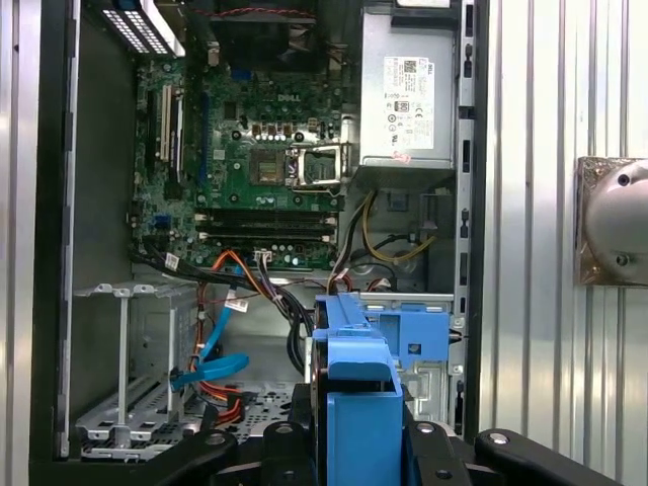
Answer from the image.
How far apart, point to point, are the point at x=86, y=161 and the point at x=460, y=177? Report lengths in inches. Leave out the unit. 13.0
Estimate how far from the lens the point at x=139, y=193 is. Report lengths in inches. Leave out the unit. 18.6
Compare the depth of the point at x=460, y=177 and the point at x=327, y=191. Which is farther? point at x=327, y=191
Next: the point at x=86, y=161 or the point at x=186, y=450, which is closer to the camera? point at x=186, y=450
